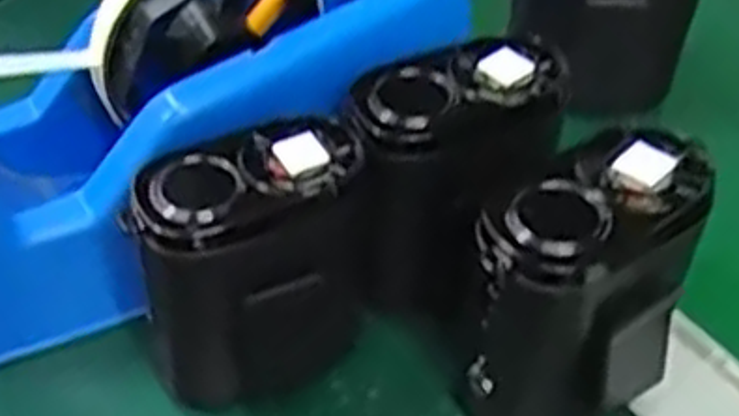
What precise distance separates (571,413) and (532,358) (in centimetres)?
2.2

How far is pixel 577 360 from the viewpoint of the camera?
313 mm

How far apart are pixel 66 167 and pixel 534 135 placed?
16.0cm

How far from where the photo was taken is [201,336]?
30.9 cm

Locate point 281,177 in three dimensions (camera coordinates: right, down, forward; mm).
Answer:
(-25, -9, 305)

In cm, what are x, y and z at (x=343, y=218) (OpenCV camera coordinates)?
(-0.8, 0.3, 30.8)

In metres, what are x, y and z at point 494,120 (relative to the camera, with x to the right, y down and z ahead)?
(0.036, -0.026, 0.332)

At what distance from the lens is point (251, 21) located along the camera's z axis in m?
0.376

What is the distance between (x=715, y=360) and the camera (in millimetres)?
370

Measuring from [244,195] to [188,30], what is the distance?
83mm

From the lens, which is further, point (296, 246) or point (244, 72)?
point (244, 72)

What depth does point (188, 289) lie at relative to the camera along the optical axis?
29.7 cm

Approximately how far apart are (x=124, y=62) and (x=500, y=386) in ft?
0.495

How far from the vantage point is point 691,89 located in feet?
2.236

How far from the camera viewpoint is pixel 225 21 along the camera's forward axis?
35.2cm

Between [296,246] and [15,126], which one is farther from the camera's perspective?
[15,126]

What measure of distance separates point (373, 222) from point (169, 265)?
0.061 m

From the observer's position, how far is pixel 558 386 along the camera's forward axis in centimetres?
31.8

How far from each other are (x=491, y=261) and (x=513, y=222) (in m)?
0.013

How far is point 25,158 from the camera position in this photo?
1.203 ft
